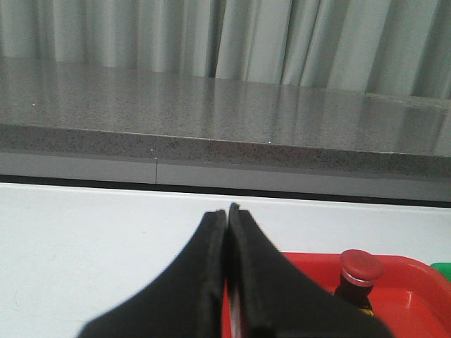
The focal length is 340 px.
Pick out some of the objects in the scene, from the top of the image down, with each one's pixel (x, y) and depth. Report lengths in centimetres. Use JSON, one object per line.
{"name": "dark bottle with red cap", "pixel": [360, 270], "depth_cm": 30.9}
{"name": "red plastic bin", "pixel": [411, 298], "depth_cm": 39.4}

